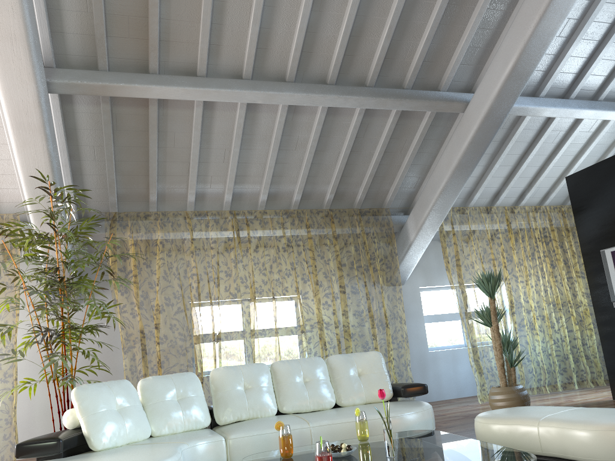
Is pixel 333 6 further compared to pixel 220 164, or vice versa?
pixel 220 164

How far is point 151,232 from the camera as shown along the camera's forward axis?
1184 cm

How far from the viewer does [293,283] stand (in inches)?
474

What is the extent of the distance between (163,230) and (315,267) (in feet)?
20.9

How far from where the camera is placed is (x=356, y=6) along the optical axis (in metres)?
4.73

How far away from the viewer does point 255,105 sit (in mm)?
5406

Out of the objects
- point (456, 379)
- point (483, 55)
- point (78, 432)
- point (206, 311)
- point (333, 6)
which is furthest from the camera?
point (206, 311)

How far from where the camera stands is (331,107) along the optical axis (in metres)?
5.64

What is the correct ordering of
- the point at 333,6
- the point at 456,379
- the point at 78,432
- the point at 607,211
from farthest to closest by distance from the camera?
the point at 456,379, the point at 607,211, the point at 333,6, the point at 78,432

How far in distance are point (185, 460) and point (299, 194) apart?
12.5 feet

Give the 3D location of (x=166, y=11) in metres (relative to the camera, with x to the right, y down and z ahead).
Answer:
(-1.18, -1.84, 4.46)

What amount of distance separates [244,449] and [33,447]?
49.0 inches

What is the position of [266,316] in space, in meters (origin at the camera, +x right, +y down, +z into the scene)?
(-0.89, 1.86, 11.57)

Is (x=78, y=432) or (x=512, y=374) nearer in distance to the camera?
(x=78, y=432)

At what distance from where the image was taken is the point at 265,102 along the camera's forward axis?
5.09m

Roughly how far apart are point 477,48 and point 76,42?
382cm

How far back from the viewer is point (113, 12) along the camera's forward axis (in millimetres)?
4374

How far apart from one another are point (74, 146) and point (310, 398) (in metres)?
3.39

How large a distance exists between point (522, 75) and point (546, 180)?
282cm

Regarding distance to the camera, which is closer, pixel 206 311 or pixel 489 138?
pixel 489 138

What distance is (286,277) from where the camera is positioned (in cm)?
1187

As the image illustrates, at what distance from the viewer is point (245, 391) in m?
4.04

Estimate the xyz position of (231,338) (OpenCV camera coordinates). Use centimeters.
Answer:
(-164, 234, 1150)
